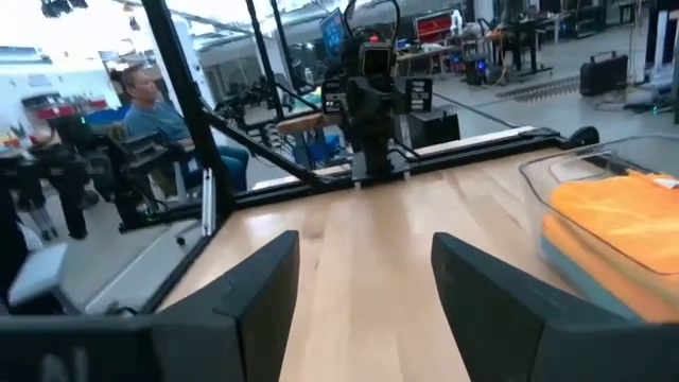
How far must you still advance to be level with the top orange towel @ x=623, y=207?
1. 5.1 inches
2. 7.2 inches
2.
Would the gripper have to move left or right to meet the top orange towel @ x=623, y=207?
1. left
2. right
2.
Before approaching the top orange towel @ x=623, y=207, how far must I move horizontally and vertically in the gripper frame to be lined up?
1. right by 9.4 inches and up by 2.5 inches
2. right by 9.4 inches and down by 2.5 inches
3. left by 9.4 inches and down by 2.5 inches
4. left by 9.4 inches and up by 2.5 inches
2.
